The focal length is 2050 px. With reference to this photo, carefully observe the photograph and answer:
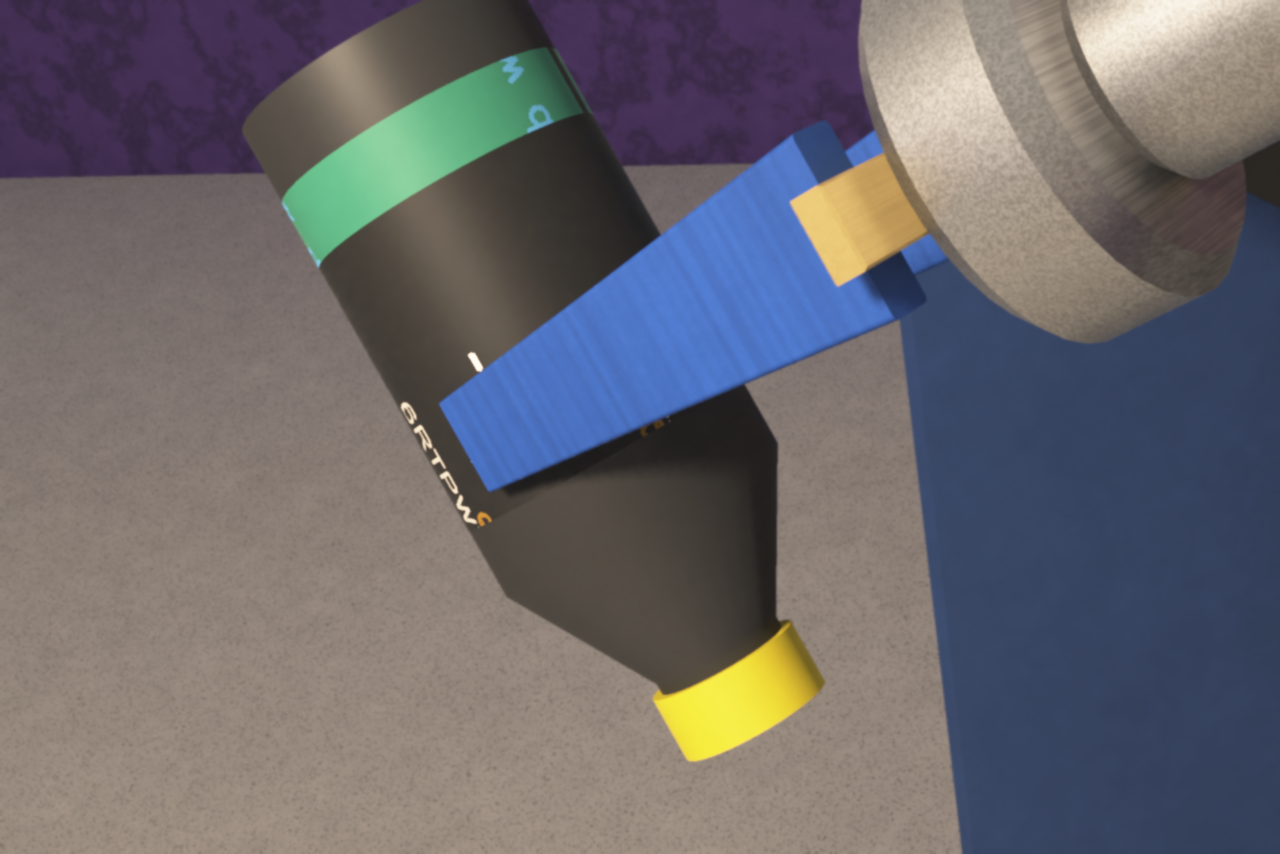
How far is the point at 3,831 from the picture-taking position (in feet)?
6.89

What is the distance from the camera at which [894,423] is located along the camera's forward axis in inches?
102.14

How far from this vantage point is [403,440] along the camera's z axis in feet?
9.15

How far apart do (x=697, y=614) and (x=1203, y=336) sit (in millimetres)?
937

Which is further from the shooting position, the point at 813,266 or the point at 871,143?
the point at 871,143

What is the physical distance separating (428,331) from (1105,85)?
0.13m

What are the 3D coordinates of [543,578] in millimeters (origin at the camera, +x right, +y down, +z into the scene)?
(-17, 27, 365)

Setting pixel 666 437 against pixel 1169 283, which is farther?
pixel 666 437

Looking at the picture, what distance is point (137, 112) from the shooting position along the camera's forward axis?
404.0 centimetres

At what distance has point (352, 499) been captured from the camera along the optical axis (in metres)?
2.65

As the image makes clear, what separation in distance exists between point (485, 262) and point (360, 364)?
2725 millimetres

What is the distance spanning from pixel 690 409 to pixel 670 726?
0.205 ft

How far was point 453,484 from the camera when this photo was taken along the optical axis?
373 mm

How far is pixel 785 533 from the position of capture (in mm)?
2388

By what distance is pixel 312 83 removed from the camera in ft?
1.17

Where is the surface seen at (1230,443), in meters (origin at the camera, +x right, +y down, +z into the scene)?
(0.368, 0.010, 1.277)

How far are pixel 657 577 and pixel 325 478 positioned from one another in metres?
2.40

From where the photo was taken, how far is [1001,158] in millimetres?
285

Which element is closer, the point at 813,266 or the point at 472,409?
the point at 813,266

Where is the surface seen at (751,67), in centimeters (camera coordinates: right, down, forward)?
(19.0, -61.2, 348.7)
